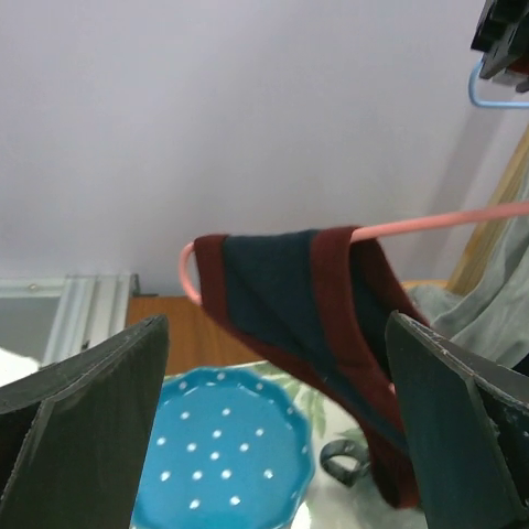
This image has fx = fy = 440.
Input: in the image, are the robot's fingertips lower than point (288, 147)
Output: Yes
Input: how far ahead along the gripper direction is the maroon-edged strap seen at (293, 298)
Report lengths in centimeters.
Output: 2.8 cm
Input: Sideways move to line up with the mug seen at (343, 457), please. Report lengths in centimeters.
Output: 6.4 cm to the right
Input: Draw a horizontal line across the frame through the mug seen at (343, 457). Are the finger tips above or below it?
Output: Above
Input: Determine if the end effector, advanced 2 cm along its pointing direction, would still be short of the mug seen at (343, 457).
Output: Yes
